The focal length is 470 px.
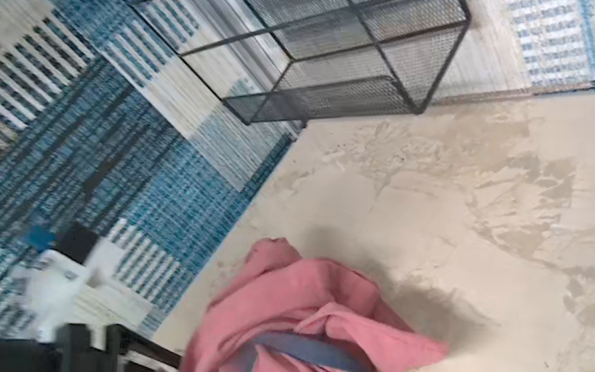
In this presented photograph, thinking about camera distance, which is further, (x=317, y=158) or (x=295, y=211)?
(x=317, y=158)

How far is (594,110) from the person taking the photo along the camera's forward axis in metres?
0.399

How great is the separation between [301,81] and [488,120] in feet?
0.950

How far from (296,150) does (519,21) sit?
0.385 m

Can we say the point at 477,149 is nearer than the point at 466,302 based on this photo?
No

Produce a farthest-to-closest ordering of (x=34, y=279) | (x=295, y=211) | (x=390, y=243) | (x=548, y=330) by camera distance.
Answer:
(x=295, y=211), (x=390, y=243), (x=34, y=279), (x=548, y=330)

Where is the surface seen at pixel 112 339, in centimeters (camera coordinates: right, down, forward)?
(-12.9, 10.6, 36.1)

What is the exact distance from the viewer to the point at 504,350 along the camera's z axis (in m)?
0.305

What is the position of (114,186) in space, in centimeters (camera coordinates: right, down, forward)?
(-24.1, 0.8, 72.2)

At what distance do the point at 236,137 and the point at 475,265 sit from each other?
0.524m

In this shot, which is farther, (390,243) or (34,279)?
(390,243)

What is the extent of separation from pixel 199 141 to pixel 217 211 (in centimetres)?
10.5

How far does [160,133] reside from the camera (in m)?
0.755

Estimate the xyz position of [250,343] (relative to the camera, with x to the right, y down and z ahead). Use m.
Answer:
(-0.036, 0.119, 0.380)

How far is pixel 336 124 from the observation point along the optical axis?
725 mm

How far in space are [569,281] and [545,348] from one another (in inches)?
2.11

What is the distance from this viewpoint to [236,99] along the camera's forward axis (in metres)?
0.646

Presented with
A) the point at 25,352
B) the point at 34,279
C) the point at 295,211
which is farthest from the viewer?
the point at 295,211

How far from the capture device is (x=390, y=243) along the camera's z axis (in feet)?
1.534

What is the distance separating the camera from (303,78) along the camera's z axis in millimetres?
700

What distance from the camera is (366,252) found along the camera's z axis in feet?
1.588

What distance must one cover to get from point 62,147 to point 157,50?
0.179m

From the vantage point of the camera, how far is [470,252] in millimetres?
387
